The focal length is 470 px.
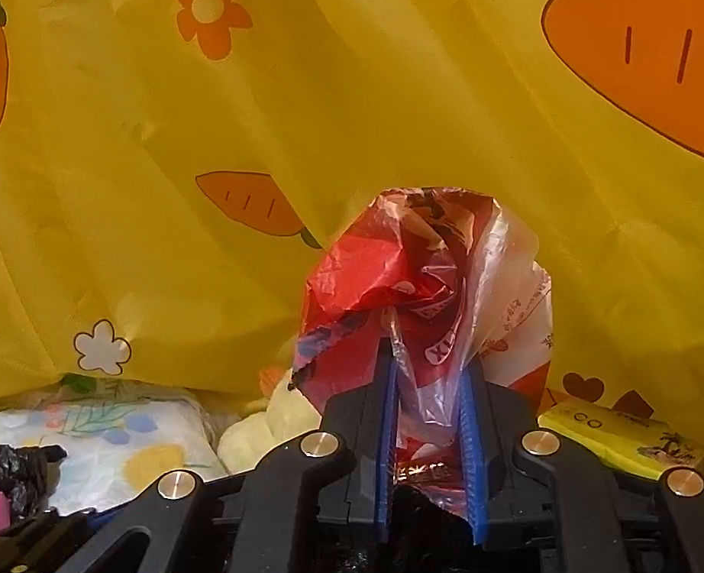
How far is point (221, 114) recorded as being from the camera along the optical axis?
40.8 cm

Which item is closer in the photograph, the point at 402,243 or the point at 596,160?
the point at 402,243

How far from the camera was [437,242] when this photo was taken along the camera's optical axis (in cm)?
12.2

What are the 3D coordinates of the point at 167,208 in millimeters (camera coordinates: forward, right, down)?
(505, -212, -84)

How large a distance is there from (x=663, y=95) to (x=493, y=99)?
0.108 meters

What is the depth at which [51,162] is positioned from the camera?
1.330 feet

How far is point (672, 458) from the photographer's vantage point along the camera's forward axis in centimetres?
27.5

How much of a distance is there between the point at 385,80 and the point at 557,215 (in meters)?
0.147

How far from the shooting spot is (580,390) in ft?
1.142

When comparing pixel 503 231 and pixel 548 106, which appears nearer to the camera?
pixel 503 231

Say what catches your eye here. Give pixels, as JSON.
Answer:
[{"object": "crumpled red-and-clear plastic wrapper", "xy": [422, 276]}]

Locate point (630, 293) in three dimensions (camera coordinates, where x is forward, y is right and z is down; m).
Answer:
(0.245, 0.164, 0.007)

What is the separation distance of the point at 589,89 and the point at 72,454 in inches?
20.90

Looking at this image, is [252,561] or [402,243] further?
[402,243]

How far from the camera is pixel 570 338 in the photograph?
33.8 cm

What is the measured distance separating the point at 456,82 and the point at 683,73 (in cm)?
12.9

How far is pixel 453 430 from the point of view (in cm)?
11.5

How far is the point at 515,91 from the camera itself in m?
0.230
